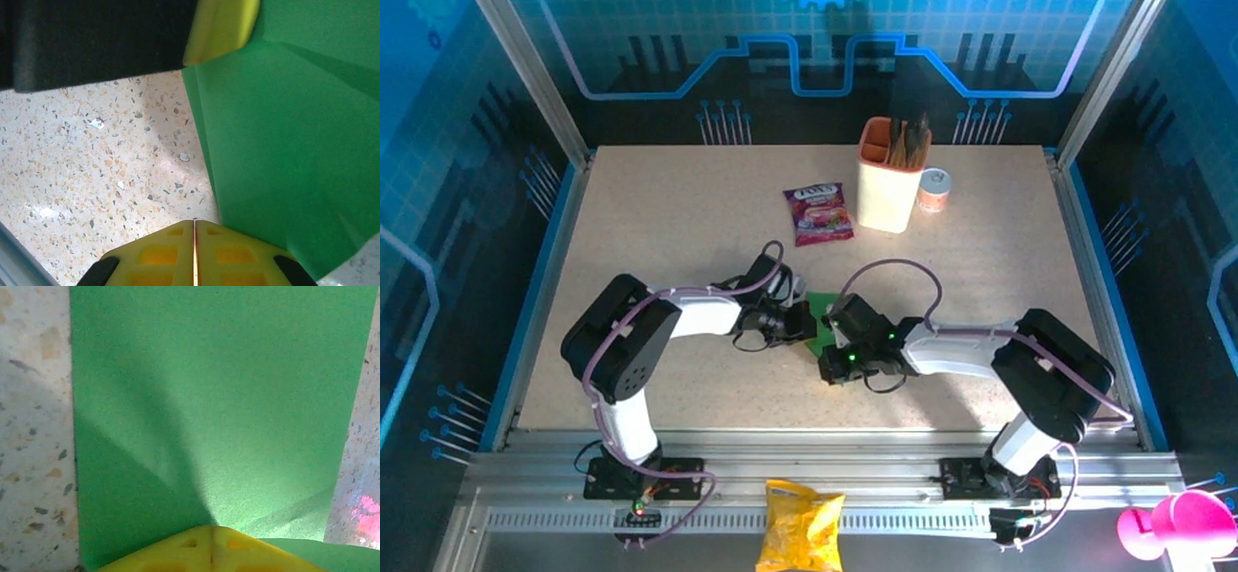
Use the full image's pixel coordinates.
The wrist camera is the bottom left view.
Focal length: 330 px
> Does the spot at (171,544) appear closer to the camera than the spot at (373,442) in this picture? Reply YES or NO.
YES.
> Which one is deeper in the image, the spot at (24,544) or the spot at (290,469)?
spot at (290,469)
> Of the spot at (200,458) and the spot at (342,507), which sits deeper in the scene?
spot at (342,507)
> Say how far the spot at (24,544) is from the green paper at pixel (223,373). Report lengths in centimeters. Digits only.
5.5
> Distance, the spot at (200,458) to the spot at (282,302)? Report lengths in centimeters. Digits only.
4.6
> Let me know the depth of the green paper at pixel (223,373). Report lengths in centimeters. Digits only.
8.0
